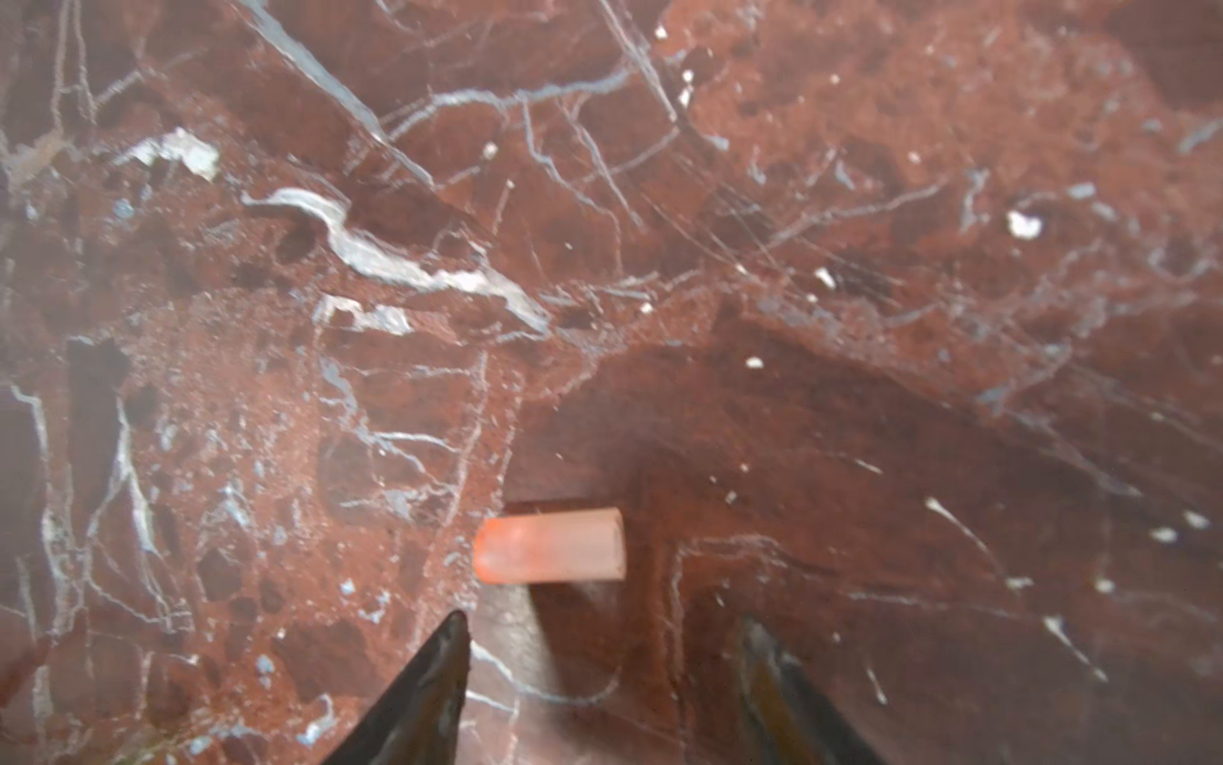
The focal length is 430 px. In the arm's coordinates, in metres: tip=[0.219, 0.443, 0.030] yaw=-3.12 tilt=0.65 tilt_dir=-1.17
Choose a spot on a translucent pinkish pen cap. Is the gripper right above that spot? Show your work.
Translucent pinkish pen cap: pixel (554, 546)
Spot straight below the gripper: (609, 604)
Error right in the image: about -0.011 m
Error up in the image: about 0.015 m
Image right, in the arm's axes = (cos(yaw), sin(yaw)) = (cos(-3.12), sin(-3.12)) = (-1.000, -0.022)
Image up, in the arm's axes = (-sin(yaw), cos(yaw)) = (0.022, -1.000)
Move = error right * image right + error up * image up = -0.011 * (-1.000, -0.022) + 0.015 * (0.022, -1.000) = (0.011, -0.015) m
New position = tip + move = (0.219, 0.443) + (0.011, -0.015) = (0.230, 0.428) m
Length of the move = sqrt(0.011^2 + (-0.015)^2) = 0.019 m
Lined up (within 0.02 m)? 0.019 < 0.02, so yes
